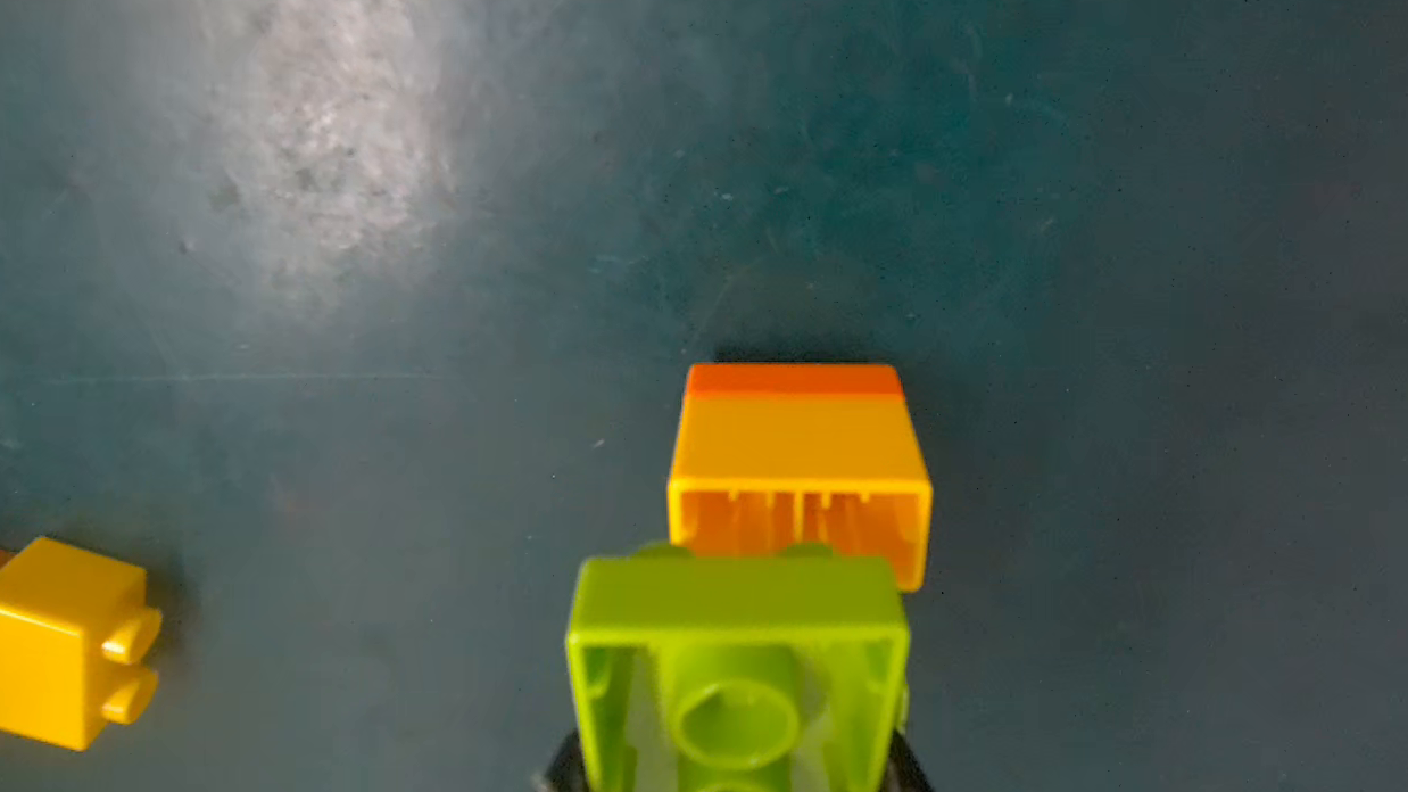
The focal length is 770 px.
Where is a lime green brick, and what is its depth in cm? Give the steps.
Pixel: (737, 666)
Edge pixels: (587, 770), (881, 770)
Apparent size = 881 - 587 = 294 px
True size ≈ 3.1 cm
Distance = focal length * true size / apparent size = 770 * 3.1 / 294 = 8.1 cm
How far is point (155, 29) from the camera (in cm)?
10.9
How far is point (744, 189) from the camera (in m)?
0.12
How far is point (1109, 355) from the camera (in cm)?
12.5
